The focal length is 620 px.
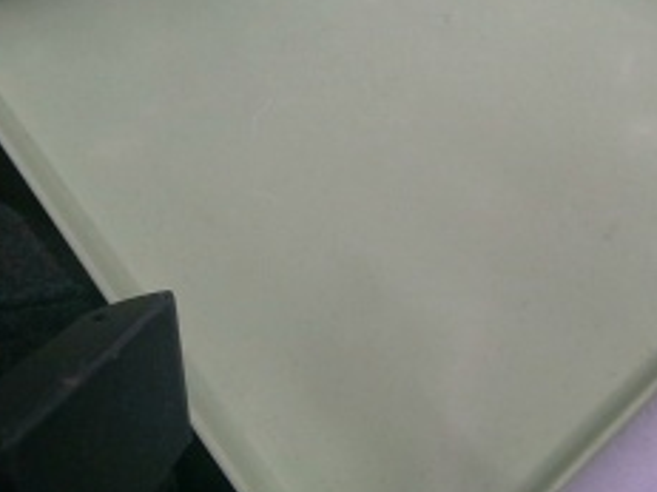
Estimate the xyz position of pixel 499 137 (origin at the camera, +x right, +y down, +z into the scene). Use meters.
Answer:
(0.065, -0.041, 0.229)

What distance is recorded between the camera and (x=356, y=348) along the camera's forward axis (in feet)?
0.632

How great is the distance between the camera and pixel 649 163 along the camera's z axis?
209mm

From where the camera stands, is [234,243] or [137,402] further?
[234,243]

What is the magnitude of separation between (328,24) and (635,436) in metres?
0.211

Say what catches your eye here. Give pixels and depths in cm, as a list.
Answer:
- tray [462, 223]: 21.1 cm

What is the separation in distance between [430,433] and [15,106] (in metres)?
0.222

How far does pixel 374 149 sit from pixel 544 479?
134mm

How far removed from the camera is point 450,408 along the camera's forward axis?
17.6 cm

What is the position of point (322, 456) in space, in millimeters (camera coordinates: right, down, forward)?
(-1, 60, 176)

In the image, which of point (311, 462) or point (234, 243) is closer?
point (311, 462)

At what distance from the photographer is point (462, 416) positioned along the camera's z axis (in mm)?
174

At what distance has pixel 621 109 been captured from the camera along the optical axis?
0.740 feet

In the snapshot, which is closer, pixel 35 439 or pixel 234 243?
pixel 35 439

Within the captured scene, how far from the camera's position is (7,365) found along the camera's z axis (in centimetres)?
20.4

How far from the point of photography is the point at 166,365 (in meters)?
0.089

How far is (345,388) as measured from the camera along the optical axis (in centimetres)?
18.6

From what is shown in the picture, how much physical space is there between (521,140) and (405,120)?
46 mm
